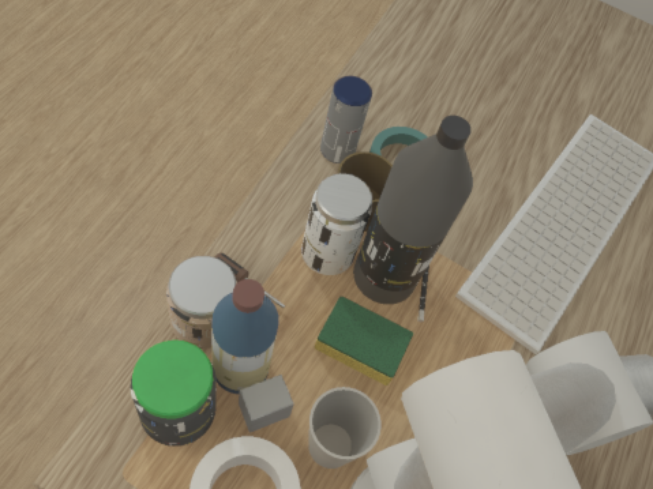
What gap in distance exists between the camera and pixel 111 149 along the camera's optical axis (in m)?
1.80

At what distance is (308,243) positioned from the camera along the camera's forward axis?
860 millimetres

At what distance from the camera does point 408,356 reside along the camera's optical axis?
2.823 ft

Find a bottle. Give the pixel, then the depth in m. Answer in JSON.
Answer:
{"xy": [243, 337], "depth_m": 0.671}

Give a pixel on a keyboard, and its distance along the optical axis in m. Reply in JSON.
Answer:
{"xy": [558, 234], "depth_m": 0.974}

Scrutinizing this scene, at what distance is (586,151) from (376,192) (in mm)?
355

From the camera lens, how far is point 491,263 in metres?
0.93

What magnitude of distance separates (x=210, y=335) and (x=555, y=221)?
52.7cm

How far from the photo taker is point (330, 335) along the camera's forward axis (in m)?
0.82

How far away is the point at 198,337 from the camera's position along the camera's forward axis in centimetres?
78.8

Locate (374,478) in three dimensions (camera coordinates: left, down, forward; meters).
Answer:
(-0.047, 0.229, 0.656)

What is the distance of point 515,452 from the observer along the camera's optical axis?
0.41 metres

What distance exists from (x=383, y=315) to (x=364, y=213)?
0.16 meters

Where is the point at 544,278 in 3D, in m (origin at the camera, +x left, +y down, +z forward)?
(-0.303, 0.047, 0.933)

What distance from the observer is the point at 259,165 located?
1849mm

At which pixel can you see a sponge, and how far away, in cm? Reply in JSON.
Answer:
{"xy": [364, 341], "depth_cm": 82.4}
